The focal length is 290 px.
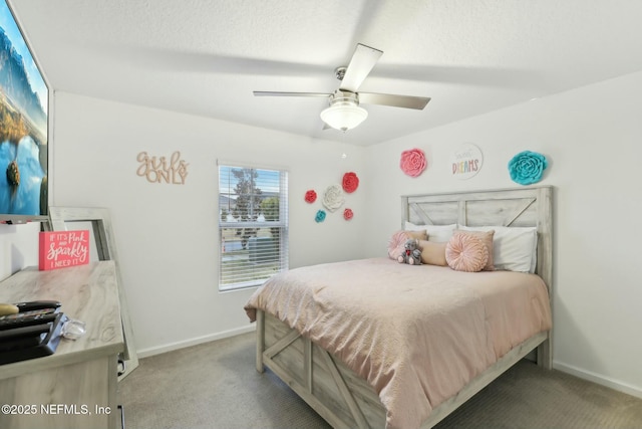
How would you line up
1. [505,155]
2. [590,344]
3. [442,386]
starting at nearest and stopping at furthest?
1. [442,386]
2. [590,344]
3. [505,155]

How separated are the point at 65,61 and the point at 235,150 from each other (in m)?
1.53

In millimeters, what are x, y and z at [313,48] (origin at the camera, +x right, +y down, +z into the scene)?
(-46, -1017, 1803)

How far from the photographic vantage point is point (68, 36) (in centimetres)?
171

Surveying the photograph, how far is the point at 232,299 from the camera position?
325 cm

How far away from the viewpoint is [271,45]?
1791 millimetres

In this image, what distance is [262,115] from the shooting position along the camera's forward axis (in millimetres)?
3006

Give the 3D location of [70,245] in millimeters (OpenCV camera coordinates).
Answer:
(-1416, 176, 1660)

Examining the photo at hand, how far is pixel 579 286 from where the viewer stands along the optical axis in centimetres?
243

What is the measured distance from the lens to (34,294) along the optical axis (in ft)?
3.54

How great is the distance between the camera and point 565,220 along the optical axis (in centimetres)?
249

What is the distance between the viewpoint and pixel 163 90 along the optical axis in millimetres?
2434

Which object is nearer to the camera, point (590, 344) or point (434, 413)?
point (434, 413)

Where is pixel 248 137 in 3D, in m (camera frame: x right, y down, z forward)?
(-0.83, -0.88, 3.34)

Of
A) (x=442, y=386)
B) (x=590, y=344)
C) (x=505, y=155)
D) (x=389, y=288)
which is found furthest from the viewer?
(x=505, y=155)

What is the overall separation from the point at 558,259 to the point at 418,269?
120cm

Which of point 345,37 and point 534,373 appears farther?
point 534,373

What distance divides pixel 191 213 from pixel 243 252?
2.39ft

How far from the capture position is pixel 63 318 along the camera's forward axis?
758mm

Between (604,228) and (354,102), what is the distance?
2.19 meters

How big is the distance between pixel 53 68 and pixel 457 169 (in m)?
3.63

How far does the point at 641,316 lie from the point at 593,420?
0.86 metres
